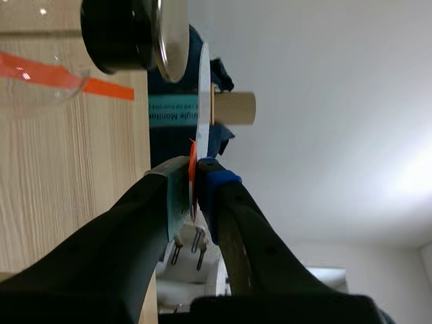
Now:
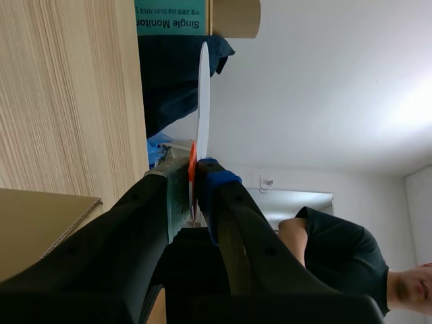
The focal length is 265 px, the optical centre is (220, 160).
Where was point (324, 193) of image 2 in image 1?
[336, 269]
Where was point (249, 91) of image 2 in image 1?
[251, 167]
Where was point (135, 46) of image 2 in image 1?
[147, 136]
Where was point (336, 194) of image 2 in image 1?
[350, 269]
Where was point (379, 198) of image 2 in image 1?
[397, 273]
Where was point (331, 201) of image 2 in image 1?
[344, 278]
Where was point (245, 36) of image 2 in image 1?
[243, 122]
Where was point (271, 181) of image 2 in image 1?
hidden
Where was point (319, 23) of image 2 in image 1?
[310, 107]
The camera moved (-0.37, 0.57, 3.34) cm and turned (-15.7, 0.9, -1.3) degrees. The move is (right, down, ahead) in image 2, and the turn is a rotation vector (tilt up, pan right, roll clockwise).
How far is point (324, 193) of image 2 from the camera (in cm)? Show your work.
Same point in image 1: (336, 269)
Lens distortion: small
With the camera's turn undone = (336, 269) rotated by (15.7, -0.9, 1.3) degrees = (322, 193)
Parallax in x = 322 - 324 = -2 px, too small to triangulate
Estimated depth ≈ 245.4 cm
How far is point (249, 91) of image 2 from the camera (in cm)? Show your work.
Same point in image 1: (251, 167)
Lens distortion: small
With the camera's turn undone = (251, 167) rotated by (15.7, -0.9, 1.3) degrees = (248, 94)
Parallax in y = 94 - 91 = 3 px, too small to triangulate
Estimated depth ≈ 151.2 cm
